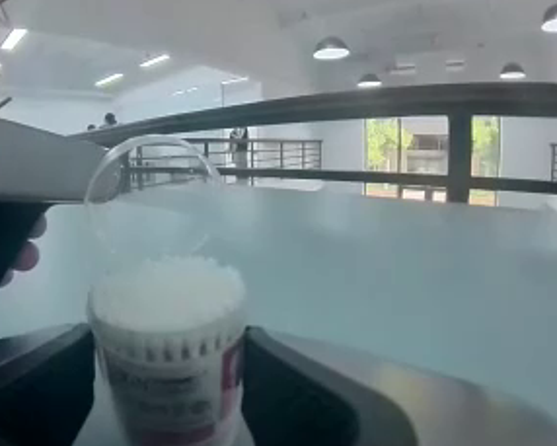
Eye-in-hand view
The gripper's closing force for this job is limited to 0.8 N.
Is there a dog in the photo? No, no dog is visible.
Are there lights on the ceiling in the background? Yes, there are several lights on the ceiling.
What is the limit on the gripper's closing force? The closing force is limited to 0.8 N.
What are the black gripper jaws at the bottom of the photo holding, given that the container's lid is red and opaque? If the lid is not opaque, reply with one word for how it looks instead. Transparent
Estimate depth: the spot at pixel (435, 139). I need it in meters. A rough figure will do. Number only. 6.0
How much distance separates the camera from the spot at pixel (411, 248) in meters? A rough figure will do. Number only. 0.4
